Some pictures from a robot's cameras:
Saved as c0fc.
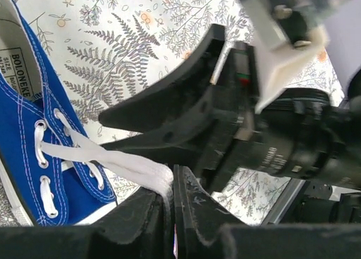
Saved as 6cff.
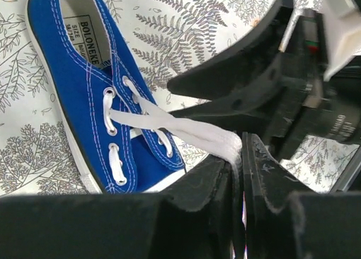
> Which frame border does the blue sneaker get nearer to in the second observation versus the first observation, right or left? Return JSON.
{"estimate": "right"}
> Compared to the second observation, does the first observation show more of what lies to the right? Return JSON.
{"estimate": "yes"}
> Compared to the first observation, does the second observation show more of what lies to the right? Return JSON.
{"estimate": "no"}
